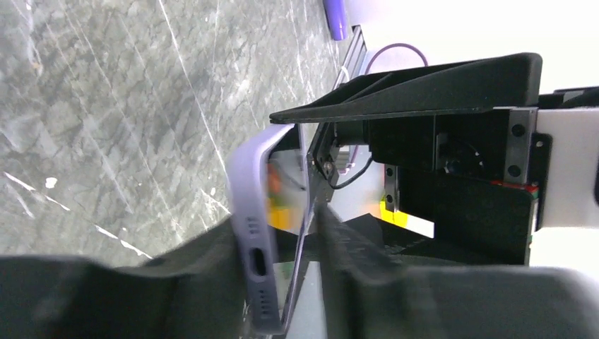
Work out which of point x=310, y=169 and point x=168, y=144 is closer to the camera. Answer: Point x=168, y=144.
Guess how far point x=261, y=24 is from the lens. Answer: 378 millimetres.
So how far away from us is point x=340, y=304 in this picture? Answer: 68 millimetres.
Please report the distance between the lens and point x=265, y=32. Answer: 387 millimetres.
